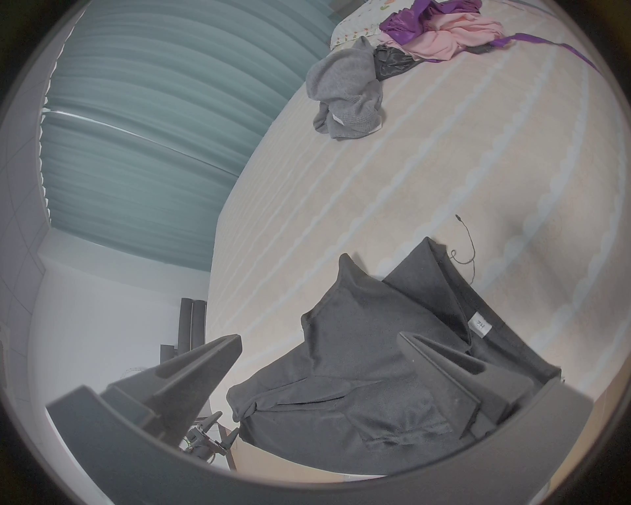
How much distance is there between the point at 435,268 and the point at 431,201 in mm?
75

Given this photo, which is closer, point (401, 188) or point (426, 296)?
point (426, 296)

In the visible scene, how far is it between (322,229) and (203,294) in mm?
2642

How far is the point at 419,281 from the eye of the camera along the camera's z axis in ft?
0.489

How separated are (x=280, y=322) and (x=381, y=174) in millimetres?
306

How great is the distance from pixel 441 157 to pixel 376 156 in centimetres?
9.9

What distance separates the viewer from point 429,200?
164mm

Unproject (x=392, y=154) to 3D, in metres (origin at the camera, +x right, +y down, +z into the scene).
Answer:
(0.111, -0.142, 0.212)

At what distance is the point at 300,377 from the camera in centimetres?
23.2

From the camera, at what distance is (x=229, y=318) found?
0.541 meters

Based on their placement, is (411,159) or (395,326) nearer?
(395,326)

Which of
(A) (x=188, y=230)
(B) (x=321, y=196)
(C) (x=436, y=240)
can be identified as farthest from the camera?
(A) (x=188, y=230)

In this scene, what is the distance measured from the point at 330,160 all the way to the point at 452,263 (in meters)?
0.287

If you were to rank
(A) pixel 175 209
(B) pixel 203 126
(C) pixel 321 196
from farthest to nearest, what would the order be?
1. (A) pixel 175 209
2. (B) pixel 203 126
3. (C) pixel 321 196

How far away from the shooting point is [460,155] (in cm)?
14.1

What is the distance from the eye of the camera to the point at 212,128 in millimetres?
1030

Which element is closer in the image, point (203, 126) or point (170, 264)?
point (203, 126)

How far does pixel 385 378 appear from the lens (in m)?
0.145

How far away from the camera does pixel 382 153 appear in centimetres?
22.5

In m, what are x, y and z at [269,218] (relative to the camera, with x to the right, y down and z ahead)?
(-0.126, -0.095, 0.461)

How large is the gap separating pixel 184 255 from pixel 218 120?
72.09 inches

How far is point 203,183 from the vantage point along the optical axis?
136.7 centimetres

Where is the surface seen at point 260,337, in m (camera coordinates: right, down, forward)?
(-0.126, 0.194, 0.356)
